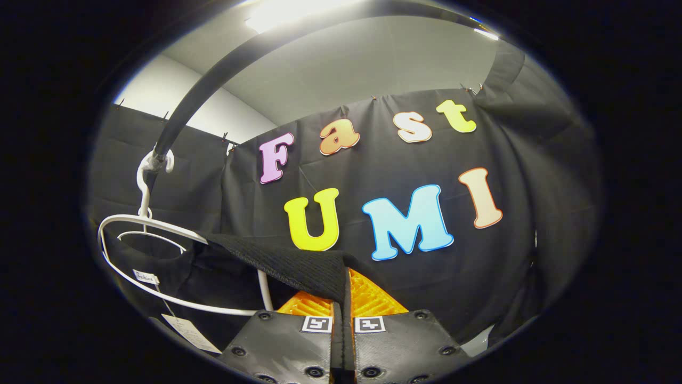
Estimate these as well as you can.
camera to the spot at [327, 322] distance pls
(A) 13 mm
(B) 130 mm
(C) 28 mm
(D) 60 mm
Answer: (D) 60 mm
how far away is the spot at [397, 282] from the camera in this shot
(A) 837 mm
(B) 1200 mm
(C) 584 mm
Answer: (C) 584 mm
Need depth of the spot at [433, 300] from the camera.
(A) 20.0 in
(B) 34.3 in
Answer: (A) 20.0 in
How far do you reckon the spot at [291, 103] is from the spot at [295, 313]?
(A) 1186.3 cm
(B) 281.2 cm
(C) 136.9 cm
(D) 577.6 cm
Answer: (B) 281.2 cm
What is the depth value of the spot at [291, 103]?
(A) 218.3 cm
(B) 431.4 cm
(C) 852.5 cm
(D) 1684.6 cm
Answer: (A) 218.3 cm
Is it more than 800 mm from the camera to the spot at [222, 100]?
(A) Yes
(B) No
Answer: (A) Yes
